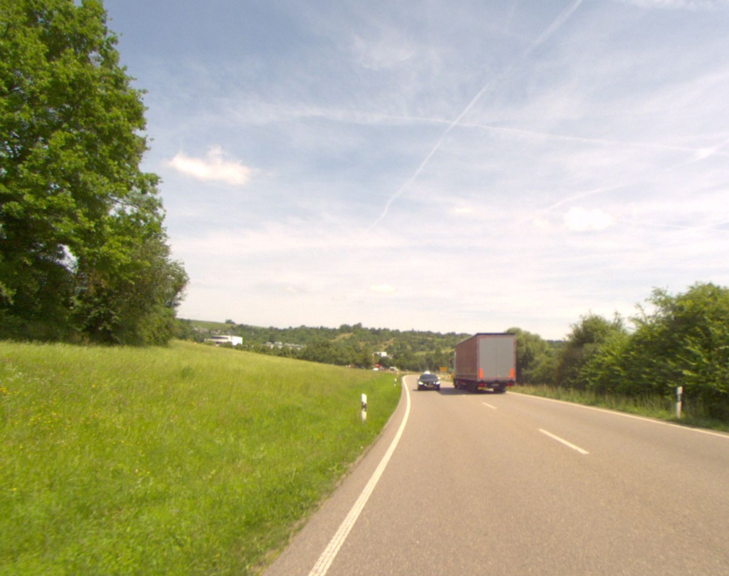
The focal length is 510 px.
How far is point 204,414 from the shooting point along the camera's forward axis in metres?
13.4

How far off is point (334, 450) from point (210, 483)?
2935 millimetres

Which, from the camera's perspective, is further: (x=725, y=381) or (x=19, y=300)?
(x=19, y=300)

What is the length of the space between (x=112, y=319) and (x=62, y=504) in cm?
3037

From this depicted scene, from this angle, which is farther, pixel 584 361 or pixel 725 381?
pixel 584 361

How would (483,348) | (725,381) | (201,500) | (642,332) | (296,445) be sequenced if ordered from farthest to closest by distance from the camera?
(483,348), (642,332), (725,381), (296,445), (201,500)

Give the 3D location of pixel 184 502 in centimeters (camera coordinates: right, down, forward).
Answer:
(-224, 275, 662)

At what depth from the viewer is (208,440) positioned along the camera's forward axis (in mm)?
11048

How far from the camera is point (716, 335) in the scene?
51.1 feet

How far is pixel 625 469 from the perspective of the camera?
24.7ft

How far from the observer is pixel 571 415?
16.5m

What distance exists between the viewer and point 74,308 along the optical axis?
34.8 meters

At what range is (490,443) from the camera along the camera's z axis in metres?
11.1

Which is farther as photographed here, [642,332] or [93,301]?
[93,301]

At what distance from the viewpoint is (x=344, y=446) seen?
10873mm

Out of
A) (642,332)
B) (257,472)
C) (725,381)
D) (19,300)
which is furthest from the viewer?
(19,300)

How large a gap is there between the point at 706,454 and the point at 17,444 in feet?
37.6

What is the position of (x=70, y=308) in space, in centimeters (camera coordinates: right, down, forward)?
(-1744, 166, 3489)

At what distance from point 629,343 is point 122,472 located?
2257cm

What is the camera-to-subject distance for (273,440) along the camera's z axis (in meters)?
12.1

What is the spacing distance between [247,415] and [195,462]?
487 cm

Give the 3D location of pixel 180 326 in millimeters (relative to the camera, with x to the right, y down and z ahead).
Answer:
(-15673, 3839, 48636)

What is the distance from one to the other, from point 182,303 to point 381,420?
37.0m
